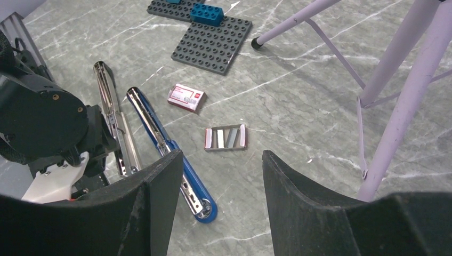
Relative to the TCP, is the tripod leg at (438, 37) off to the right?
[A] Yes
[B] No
A
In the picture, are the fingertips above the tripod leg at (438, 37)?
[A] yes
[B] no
B
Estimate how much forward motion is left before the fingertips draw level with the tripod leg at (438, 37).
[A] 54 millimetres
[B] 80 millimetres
A
